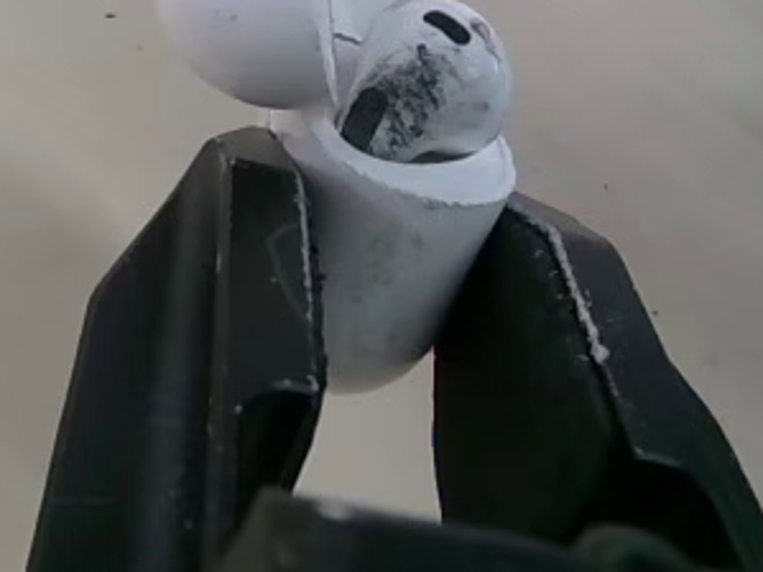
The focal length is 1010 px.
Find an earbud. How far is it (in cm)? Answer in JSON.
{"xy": [429, 90], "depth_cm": 7.8}
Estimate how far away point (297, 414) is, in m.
0.063
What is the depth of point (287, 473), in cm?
6.4
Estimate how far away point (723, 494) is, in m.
0.062
